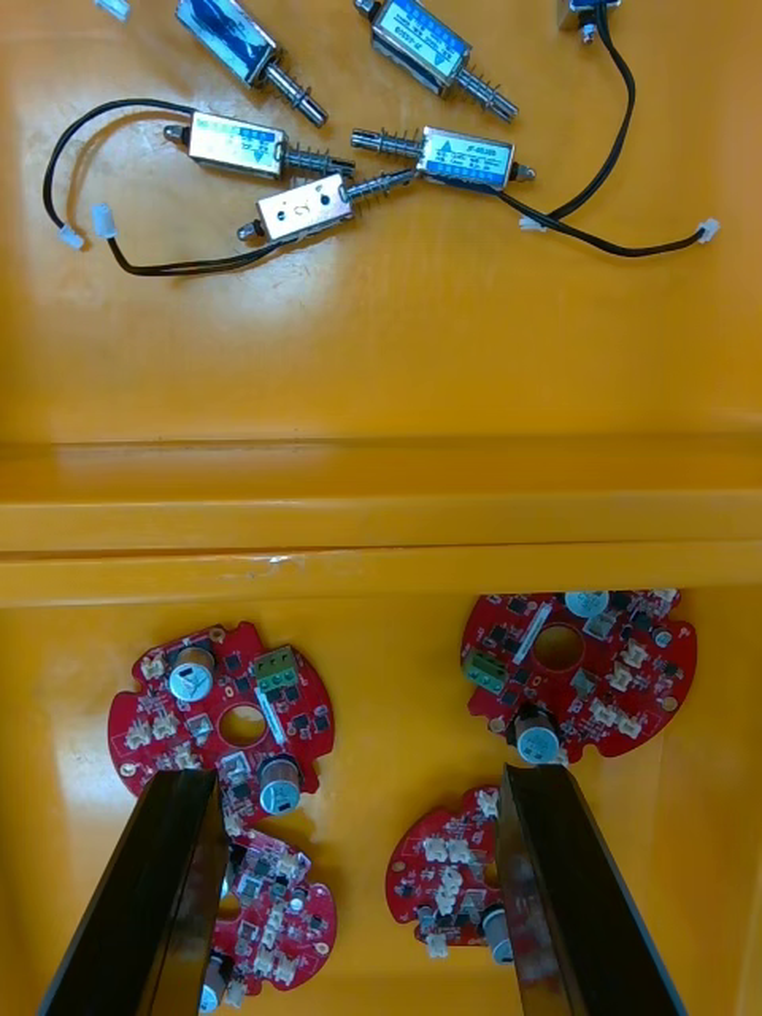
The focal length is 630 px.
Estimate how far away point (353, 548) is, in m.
0.18
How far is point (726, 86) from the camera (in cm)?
20.6
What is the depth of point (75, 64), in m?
0.20
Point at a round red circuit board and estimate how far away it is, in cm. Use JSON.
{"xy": [440, 873], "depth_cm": 27.3}
